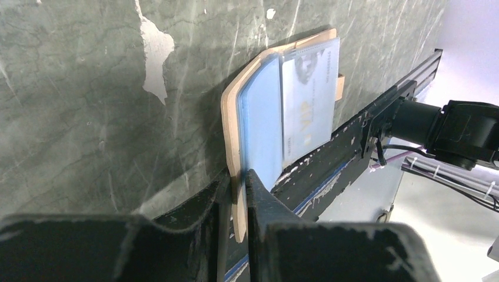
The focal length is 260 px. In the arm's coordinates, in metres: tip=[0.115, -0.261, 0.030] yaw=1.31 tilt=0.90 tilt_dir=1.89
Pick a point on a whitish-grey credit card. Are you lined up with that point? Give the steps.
Whitish-grey credit card: at (309, 73)
Spot straight below the gripper: (210, 157)
Error right in the picture ~ 0.089 m
Error up in the picture ~ 0.044 m
Picture right, in the arm's axes = (cos(yaw), sin(yaw)) = (cos(1.31), sin(1.31)) = (0.258, 0.966)
Picture up, in the arm's axes = (-sin(yaw), cos(yaw)) = (-0.966, 0.258)
Move = error right * picture right + error up * picture up = 0.089 * (0.258, 0.966) + 0.044 * (-0.966, 0.258) = (-0.020, 0.097) m
New position = tip + move = (0.115, -0.261) + (-0.020, 0.097) = (0.095, -0.164) m
Length of the move = sqrt((-0.020)**2 + 0.097**2) = 0.099 m
Lined up (within 0.02 m)? 0.099 >= 0.02, so no
